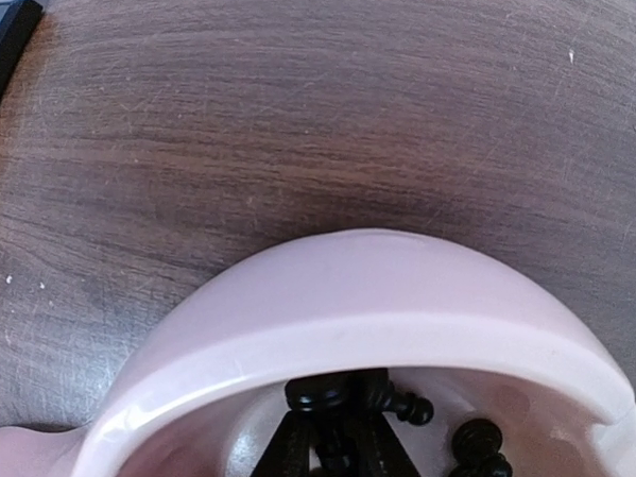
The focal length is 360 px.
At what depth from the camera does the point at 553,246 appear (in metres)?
0.095

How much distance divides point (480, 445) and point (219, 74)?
13.5cm

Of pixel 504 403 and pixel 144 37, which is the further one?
pixel 144 37

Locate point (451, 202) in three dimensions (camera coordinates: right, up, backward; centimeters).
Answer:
(3.8, 1.0, -9.8)

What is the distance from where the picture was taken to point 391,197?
0.324 ft

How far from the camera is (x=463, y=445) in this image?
0.085 metres

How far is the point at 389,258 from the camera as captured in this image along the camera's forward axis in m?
0.064

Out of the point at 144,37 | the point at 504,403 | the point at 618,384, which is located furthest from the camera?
the point at 144,37

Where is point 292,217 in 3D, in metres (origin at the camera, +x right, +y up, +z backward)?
(-0.007, 0.006, -0.100)

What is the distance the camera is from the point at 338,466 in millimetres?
82

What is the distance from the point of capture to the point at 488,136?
0.320ft

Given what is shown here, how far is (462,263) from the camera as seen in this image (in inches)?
2.53

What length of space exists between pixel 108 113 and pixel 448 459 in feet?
0.516

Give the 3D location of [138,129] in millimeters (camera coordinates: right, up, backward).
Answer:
(-59, 35, -104)

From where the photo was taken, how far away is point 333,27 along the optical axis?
0.333ft

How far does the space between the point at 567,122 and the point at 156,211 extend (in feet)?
0.446

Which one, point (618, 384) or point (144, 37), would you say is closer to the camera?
point (618, 384)

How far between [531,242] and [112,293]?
132 mm

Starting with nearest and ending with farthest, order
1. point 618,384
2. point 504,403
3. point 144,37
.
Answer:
point 618,384, point 504,403, point 144,37

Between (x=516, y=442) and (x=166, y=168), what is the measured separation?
0.132 metres

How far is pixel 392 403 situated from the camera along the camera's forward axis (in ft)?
0.285

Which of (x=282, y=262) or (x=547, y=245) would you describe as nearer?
(x=282, y=262)

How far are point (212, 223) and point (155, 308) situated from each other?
0.106ft
